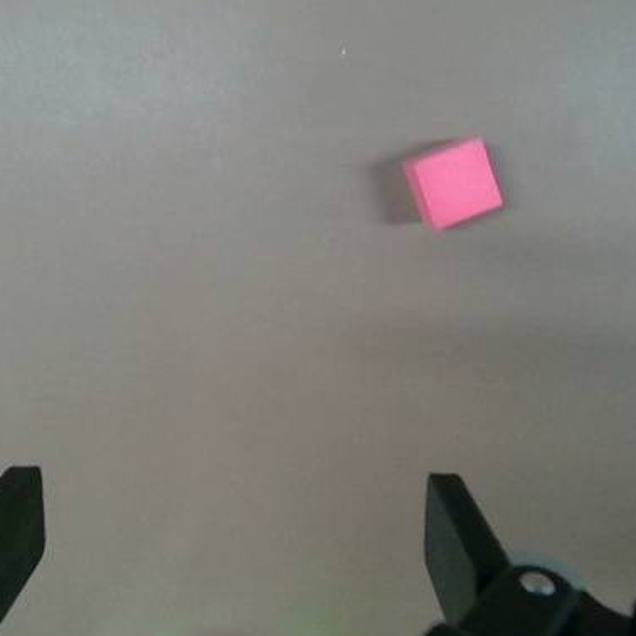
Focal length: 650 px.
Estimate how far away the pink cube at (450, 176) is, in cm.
53.9
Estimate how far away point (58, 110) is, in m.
0.604
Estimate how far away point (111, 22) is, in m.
0.588
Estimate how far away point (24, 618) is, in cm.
70.5
